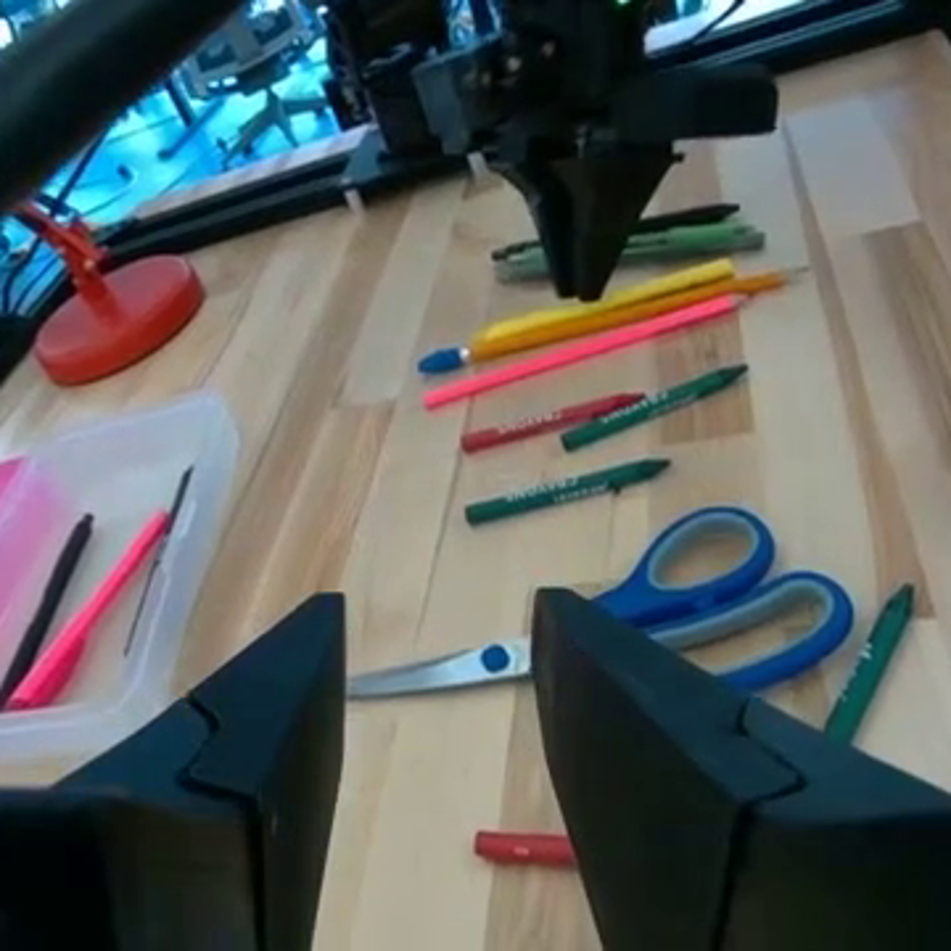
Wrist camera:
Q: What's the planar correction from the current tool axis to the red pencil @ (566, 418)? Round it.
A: right by 8 cm, then down by 5 cm
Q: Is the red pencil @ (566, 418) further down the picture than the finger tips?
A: no
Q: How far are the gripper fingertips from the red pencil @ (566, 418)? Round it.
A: approx 31 cm
